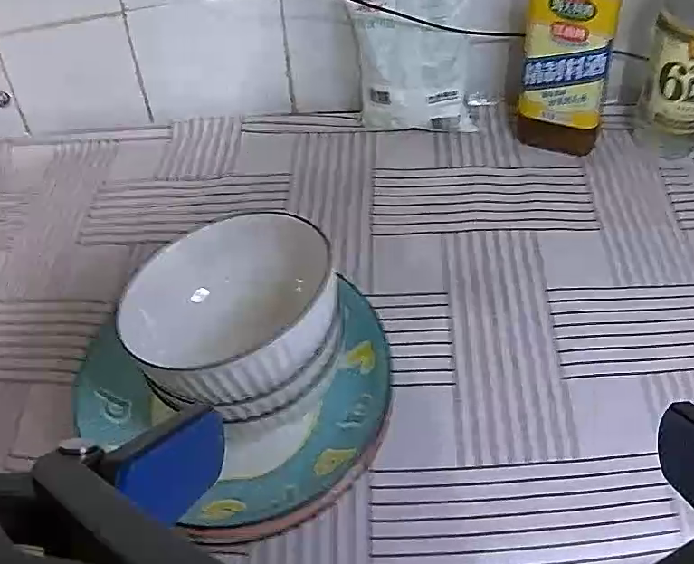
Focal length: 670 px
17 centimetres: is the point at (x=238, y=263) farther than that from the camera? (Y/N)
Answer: Y
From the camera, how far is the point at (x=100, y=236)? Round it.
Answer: approximately 56 centimetres
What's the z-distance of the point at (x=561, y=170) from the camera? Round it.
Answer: approximately 56 centimetres
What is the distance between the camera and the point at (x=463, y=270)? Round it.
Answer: approximately 50 centimetres
